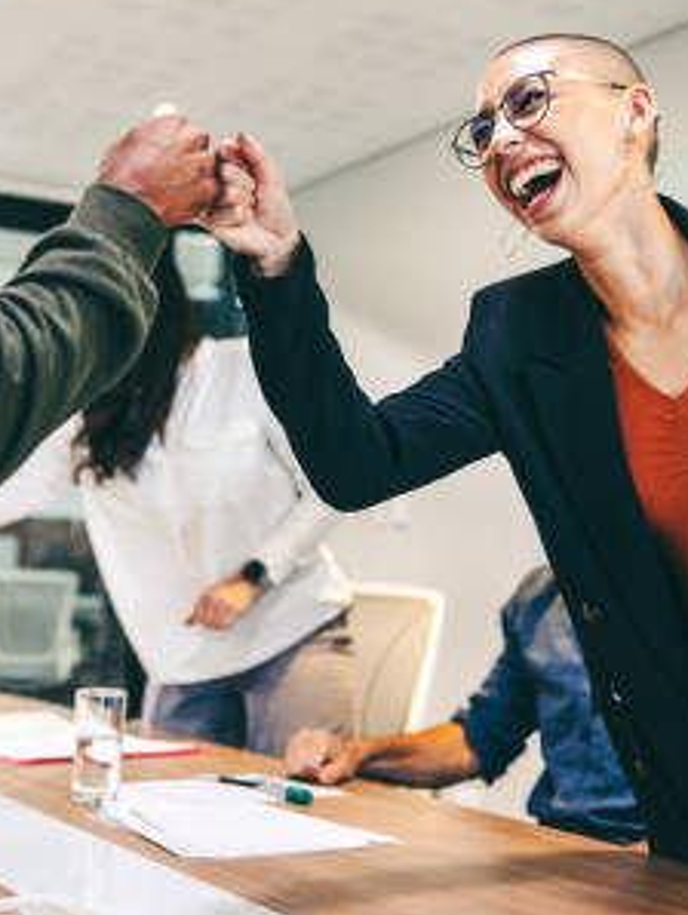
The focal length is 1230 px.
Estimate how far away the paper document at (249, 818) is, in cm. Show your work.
Edges: (108, 820), (389, 837)
Real size across the line of sight: about 28.8 cm
Apparent size = sqrt((389 - 108)^2 + (837 - 820)^2) = 282 px
Distance = focal length * real size / apparent size = 1230 * 28.8 / 282 = 125.6 cm
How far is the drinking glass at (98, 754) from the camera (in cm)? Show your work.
Edges: (101, 686), (93, 808)
Real size across the line of sight: about 13.2 cm
Apparent size = sqrt((101 - 93)^2 + (808 - 686)^2) = 122 px
Distance = focal length * real size / apparent size = 1230 * 13.2 / 122 = 133.1 cm
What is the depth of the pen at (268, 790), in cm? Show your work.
Edges: (218, 777), (315, 799)
Real size across the line of sight: about 12.0 cm
Apparent size = sqrt((315 - 218)^2 + (799 - 777)^2) = 99 px
Distance = focal length * real size / apparent size = 1230 * 12.0 / 99 = 149.1 cm
